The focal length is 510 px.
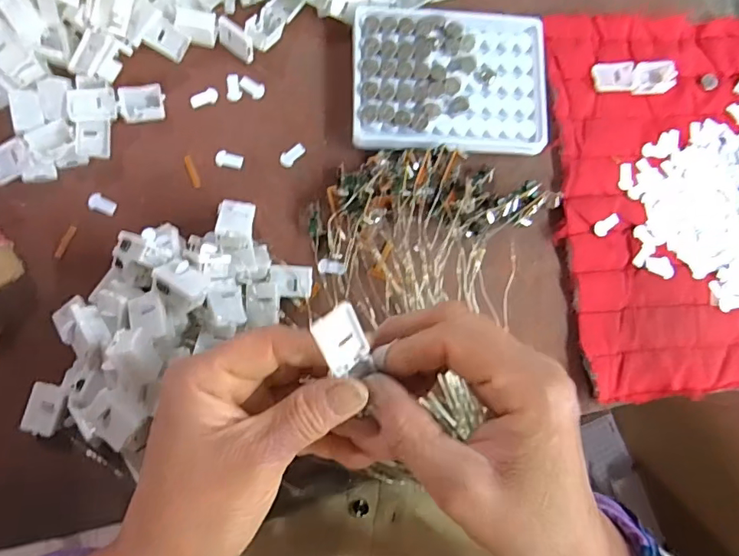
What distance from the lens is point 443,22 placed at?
0.349m

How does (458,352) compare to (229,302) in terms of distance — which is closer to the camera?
(458,352)

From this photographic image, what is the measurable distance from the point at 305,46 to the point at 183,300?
0.673 feet

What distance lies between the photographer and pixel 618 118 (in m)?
0.372

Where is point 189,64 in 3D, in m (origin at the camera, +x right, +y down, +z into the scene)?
(-0.122, -0.144, 0.344)

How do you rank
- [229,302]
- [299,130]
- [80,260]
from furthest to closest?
1. [299,130]
2. [80,260]
3. [229,302]

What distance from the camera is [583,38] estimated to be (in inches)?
14.74

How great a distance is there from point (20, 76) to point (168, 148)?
94mm

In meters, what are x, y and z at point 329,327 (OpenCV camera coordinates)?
(-0.016, 0.020, 0.208)

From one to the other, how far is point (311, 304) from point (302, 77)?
6.22 inches

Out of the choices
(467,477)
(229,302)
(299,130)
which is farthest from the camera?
(299,130)

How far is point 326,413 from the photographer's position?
0.213 m

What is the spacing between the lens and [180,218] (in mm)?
327

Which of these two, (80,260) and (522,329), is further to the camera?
(522,329)

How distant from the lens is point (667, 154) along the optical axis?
37.1 centimetres

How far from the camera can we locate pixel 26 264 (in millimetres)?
310

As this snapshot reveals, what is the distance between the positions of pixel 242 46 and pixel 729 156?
1.146ft

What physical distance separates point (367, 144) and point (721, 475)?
747 millimetres

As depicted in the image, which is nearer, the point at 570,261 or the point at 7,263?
the point at 7,263

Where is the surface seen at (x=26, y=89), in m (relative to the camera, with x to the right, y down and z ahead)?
(-0.213, -0.117, 0.311)

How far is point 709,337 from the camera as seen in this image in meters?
0.361

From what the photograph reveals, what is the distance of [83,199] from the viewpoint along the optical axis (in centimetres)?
32.5

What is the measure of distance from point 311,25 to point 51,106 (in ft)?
0.584
